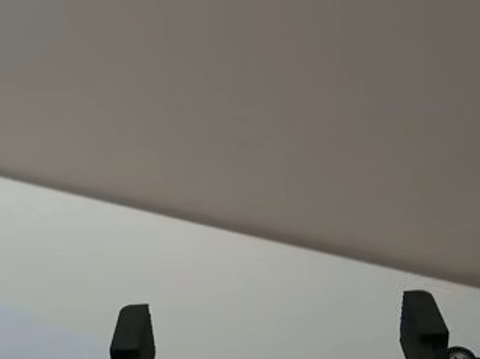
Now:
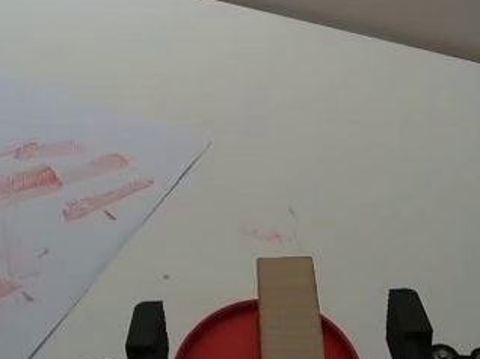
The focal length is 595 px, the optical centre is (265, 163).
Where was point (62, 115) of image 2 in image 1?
[94, 353]
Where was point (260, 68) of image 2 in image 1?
[257, 298]
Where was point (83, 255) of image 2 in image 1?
out of view
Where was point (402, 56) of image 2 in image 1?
[375, 279]
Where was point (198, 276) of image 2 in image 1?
out of view
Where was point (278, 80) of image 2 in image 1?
[273, 309]
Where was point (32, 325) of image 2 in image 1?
out of view
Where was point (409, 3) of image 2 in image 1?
[379, 230]
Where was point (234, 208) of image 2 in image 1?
out of view
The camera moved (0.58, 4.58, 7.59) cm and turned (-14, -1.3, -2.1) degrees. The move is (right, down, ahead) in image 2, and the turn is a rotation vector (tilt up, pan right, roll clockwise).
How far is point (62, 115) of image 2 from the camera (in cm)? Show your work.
Match in image 1: (94, 353)
Lens distortion: small
Corrected for the turn = (94, 353) rotated by (14, 1.3, 2.1) degrees = (112, 195)
Shift in y = 195 - 115 = 80 px
Pixels from centre = 195 - 163 = 32 px
Depth = (focal length * move down - pixels from centre * move ahead) / shift = (595 * 4.58 - 32 * 7.59) / 80 = (2725.1 - 242.88) / 80 = 2482.22 / 80 = 31.0 cm
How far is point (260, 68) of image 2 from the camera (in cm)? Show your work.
Match in image 1: (257, 298)
Lens distortion: small
Corrected for the turn = (257, 298) rotated by (14, 1.3, 2.1) degrees = (268, 150)
Shift in y = 150 - 68 = 82 px
Pixels from centre = 150 - 163 = -13 px
Depth = (focal length * move down - pixels from centre * move ahead) / shift = (595 * 4.58 - (-13) * 7.59) / 82 = (2725.1 - (-98.67)) / 82 = 2823.77 / 82 = 34.4 cm
